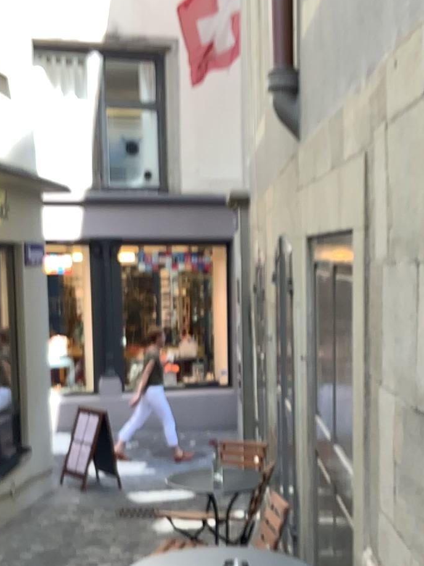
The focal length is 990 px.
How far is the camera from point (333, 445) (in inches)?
144

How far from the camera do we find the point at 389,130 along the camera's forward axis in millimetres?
2199

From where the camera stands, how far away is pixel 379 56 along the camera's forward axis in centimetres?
230

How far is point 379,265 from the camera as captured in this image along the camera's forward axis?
2.32 meters

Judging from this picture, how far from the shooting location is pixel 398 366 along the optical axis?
6.93 ft
